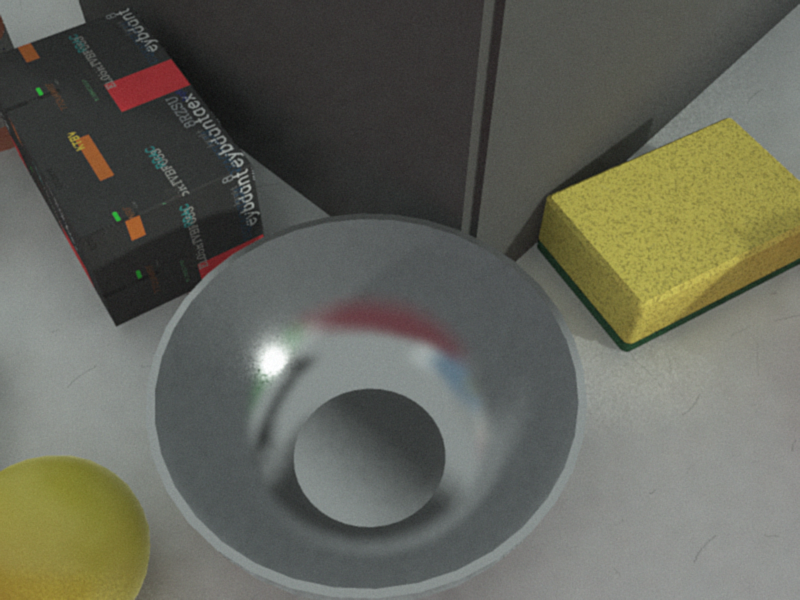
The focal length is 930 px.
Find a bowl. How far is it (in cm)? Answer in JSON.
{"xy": [366, 407], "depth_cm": 39.6}
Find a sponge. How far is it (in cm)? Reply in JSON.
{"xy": [674, 232], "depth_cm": 41.1}
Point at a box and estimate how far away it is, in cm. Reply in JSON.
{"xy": [128, 161], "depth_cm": 39.6}
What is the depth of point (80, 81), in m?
0.425
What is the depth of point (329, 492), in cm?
37.3
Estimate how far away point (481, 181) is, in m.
0.365
